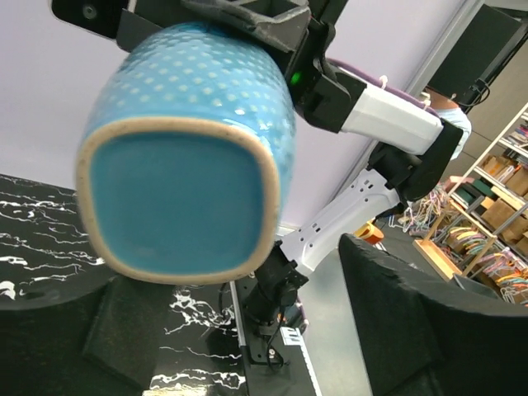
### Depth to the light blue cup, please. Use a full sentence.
The light blue cup is at a depth of 0.074 m.

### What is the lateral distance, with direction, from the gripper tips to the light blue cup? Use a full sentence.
Laterally, the light blue cup lies away from the gripper tips by 0.016 m to the left.

